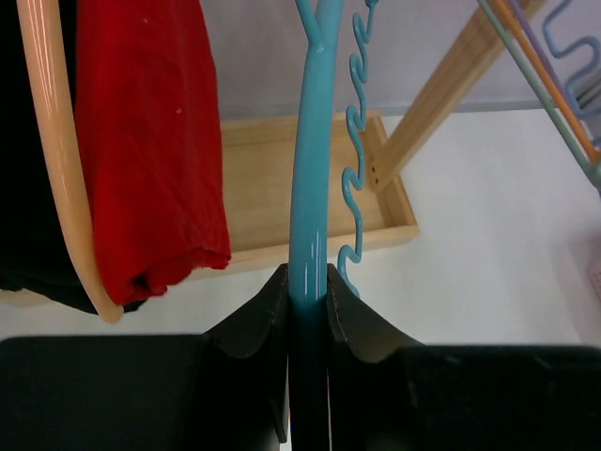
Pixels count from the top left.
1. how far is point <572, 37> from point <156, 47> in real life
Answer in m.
0.755 m
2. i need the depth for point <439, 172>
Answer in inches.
26.7 in
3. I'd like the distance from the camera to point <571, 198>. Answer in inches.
27.5 in
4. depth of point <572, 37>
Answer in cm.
64.6 cm
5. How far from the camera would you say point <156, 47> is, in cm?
19.3 cm
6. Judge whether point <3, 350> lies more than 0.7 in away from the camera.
yes
